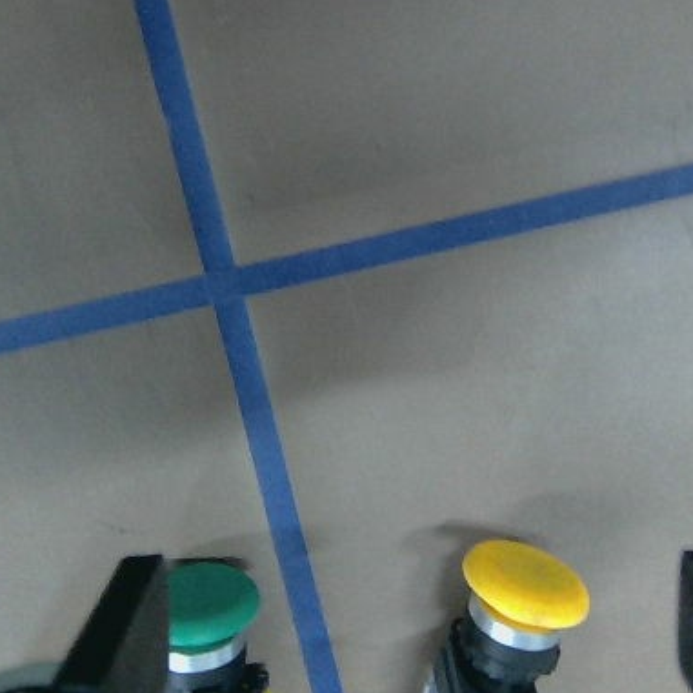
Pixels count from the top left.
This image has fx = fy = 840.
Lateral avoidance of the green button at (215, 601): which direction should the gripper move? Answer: right
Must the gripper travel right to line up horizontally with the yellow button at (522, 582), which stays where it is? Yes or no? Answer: yes
